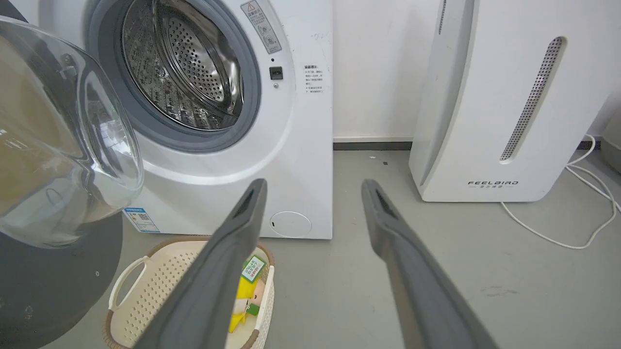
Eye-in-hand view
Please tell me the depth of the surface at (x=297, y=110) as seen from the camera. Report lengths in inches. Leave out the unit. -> 17.5
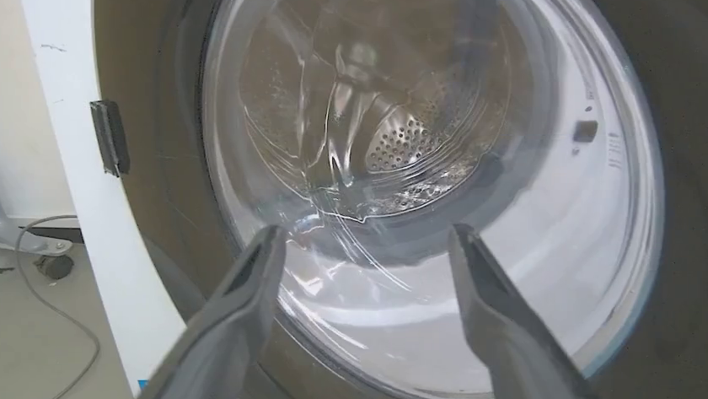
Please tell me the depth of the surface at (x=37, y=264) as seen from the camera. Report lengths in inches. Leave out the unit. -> 35.8
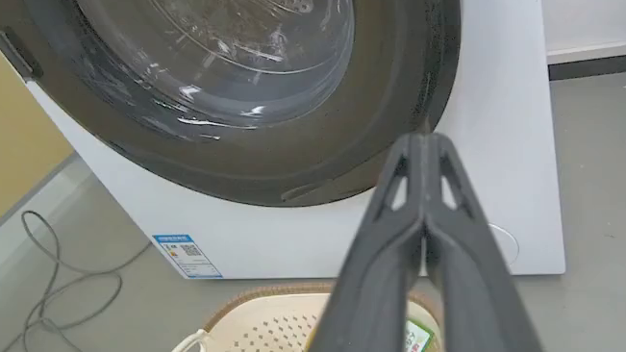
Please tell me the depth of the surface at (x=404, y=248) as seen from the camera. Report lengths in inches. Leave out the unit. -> 3.2
